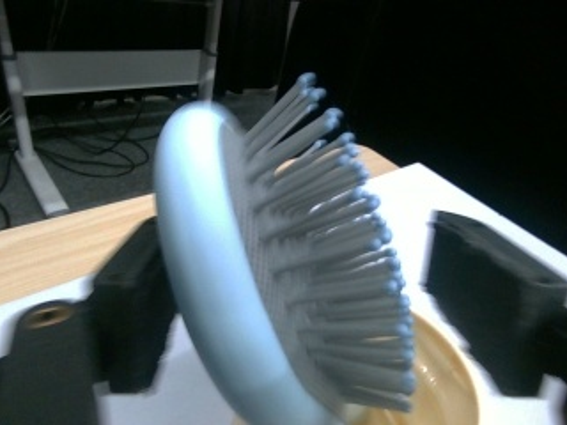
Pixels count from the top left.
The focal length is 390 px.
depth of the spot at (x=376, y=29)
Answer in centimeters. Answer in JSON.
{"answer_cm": 122.4}
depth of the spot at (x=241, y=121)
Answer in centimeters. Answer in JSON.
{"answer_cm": 203.5}
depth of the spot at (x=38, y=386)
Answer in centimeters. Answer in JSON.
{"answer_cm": 4.9}
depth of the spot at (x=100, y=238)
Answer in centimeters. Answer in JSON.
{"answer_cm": 33.2}
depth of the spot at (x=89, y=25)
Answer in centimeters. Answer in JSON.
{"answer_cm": 143.2}
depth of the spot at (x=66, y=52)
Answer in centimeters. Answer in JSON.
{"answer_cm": 130.2}
